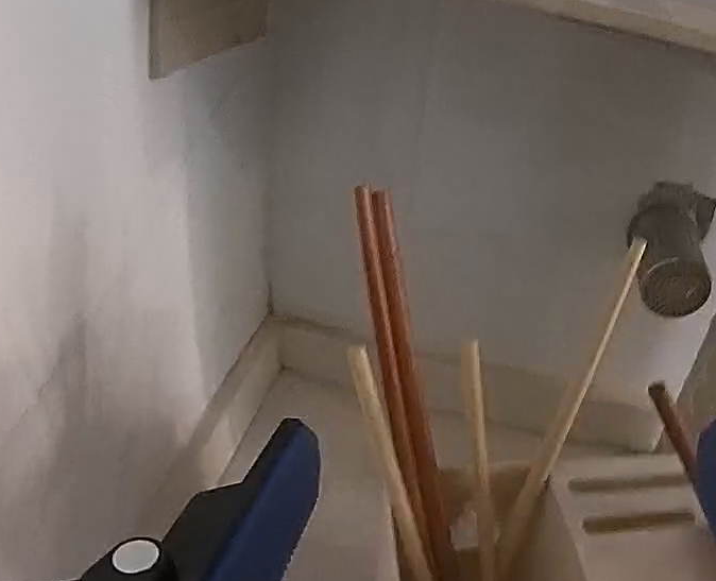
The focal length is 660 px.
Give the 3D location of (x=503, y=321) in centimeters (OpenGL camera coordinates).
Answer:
(9.5, -2.0, -42.0)

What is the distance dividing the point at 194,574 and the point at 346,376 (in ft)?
1.274

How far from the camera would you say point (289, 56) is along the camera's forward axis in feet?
1.206

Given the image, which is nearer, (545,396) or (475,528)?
(475,528)

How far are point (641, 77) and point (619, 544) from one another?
0.249 metres

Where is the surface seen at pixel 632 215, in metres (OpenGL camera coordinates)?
(0.161, 0.045, -0.359)

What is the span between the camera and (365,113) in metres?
0.374

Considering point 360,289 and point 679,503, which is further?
point 360,289

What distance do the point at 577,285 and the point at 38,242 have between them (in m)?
0.309

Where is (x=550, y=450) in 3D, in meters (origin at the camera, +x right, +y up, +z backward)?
(0.061, -0.052, -0.200)

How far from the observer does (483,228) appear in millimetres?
391

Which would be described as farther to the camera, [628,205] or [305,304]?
[305,304]

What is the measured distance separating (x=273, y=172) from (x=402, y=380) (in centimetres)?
25.0

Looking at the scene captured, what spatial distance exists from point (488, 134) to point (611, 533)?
245 mm

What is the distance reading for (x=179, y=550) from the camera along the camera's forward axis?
0.090 metres

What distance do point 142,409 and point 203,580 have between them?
0.818ft

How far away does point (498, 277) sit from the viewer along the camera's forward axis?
15.97 inches

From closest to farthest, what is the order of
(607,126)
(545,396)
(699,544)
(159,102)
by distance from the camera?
1. (699,544)
2. (159,102)
3. (607,126)
4. (545,396)

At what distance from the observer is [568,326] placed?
0.409 meters

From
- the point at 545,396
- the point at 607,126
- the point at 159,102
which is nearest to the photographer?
the point at 159,102

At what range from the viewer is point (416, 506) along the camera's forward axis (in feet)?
0.637

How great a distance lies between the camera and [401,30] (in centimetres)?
34.2

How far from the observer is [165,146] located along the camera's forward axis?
0.939 feet
